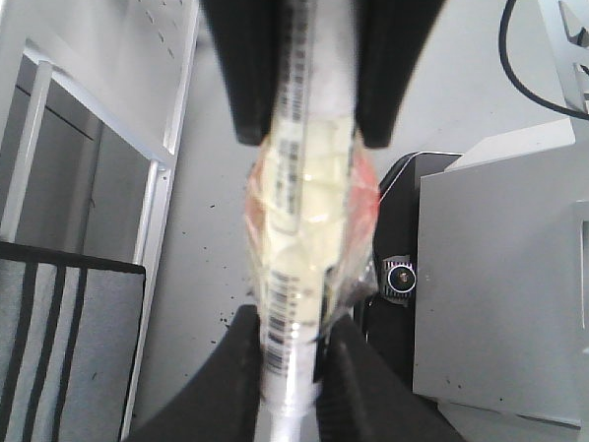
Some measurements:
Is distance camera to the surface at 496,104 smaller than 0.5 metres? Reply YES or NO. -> NO
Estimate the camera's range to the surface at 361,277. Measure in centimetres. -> It's roughly 9.7 centimetres from the lens.
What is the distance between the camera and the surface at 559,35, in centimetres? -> 41.3 centimetres.
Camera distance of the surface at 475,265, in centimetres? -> Roughly 67.4 centimetres.
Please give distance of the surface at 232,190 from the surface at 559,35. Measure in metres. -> Just about 0.739 metres.
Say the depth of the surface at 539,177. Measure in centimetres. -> The depth is 56.7 centimetres.
